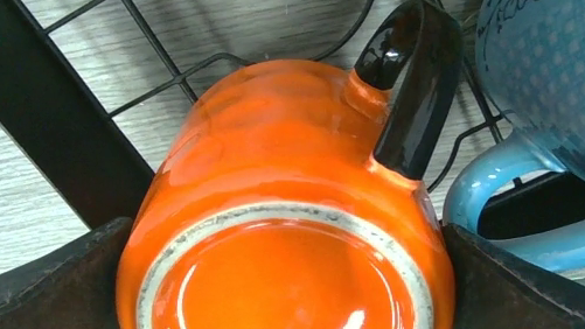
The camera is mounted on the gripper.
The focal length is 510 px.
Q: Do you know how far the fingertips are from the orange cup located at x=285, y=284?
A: 4.1 cm
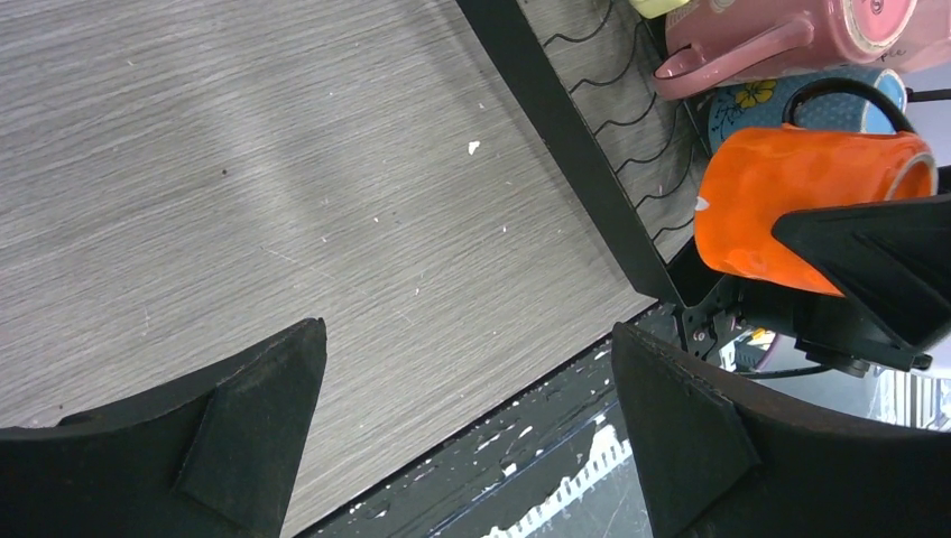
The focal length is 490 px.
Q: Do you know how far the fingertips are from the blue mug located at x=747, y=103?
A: 32.9 cm
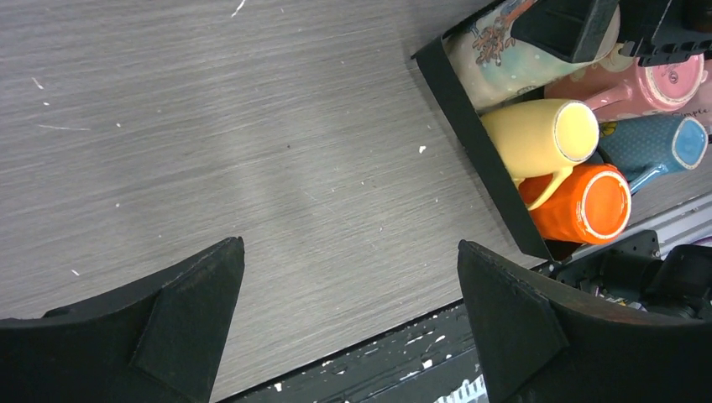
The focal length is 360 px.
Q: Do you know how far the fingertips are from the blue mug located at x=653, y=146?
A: 39.8 cm
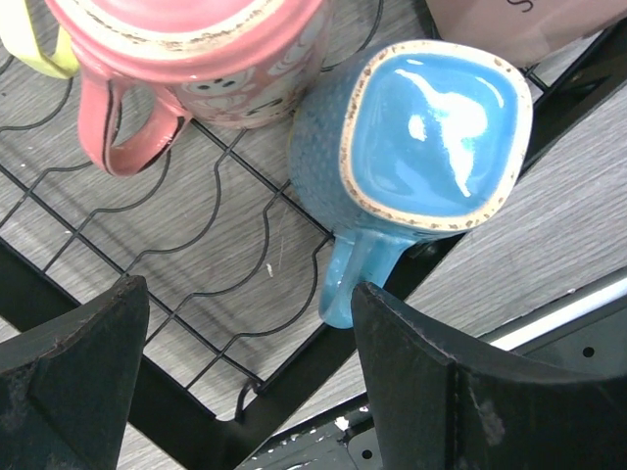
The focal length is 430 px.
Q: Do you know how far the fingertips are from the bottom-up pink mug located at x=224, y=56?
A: 7.8 cm
